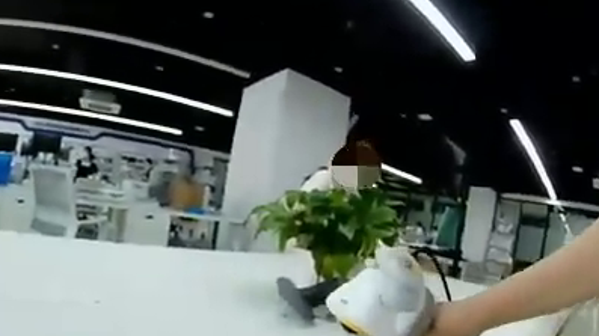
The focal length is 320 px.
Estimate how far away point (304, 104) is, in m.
3.199
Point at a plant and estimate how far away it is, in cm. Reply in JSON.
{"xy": [340, 225], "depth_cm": 68.3}
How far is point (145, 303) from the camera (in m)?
0.576
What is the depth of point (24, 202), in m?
1.837
